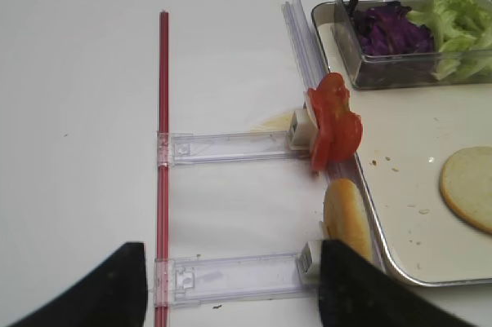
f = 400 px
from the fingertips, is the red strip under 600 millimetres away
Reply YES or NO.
YES
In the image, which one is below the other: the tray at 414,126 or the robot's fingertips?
the robot's fingertips
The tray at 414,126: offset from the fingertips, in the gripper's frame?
right: 196 millimetres / down: 36 millimetres / forward: 312 millimetres
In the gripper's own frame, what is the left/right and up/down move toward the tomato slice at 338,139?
right: 97 millimetres / down: 29 millimetres
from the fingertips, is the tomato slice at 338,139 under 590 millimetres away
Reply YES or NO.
YES
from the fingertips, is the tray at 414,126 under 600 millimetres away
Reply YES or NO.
YES
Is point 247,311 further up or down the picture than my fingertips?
down
